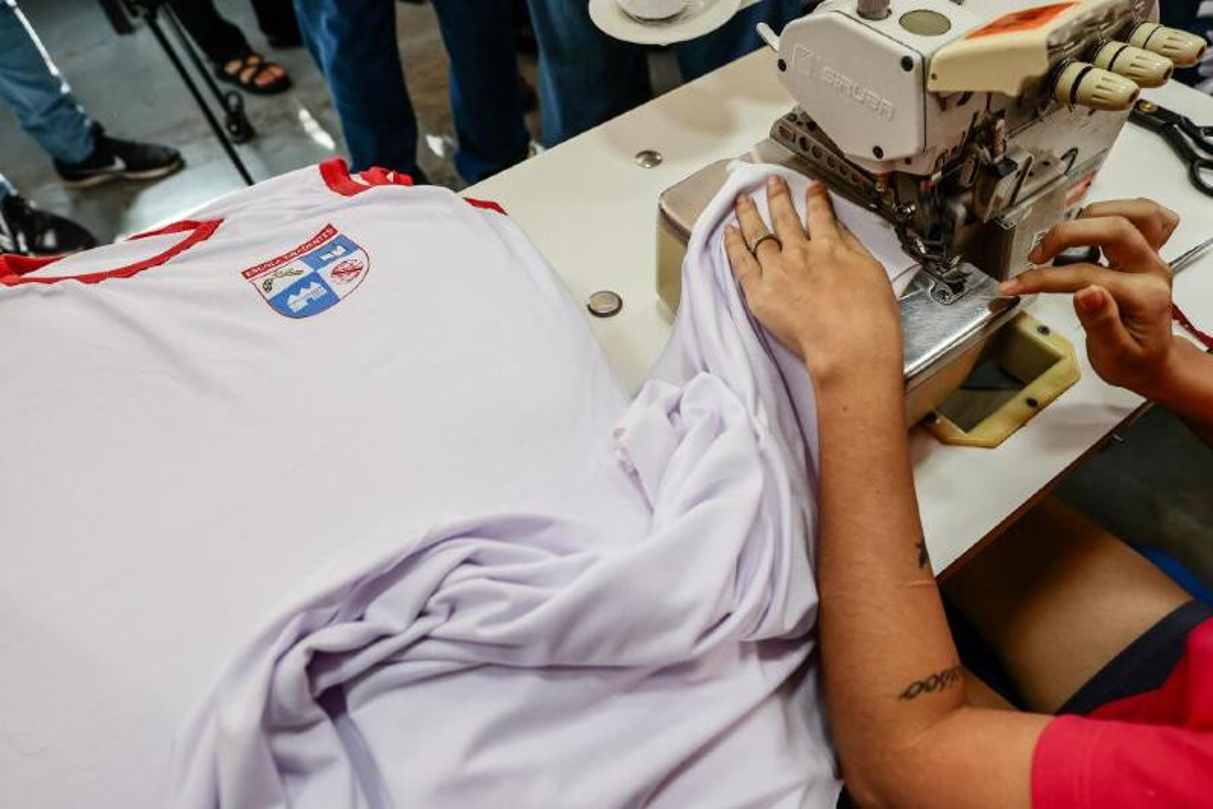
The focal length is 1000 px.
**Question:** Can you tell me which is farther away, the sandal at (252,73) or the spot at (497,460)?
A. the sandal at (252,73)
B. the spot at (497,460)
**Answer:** A

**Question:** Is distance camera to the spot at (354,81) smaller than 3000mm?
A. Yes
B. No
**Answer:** A

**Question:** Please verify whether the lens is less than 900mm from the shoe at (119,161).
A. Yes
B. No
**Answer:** B

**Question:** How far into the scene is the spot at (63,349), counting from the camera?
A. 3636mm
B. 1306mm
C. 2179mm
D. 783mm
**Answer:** D

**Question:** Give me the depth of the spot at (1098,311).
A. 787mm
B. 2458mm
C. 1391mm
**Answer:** A

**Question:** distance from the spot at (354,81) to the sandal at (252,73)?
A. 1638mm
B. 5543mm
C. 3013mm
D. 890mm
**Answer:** D

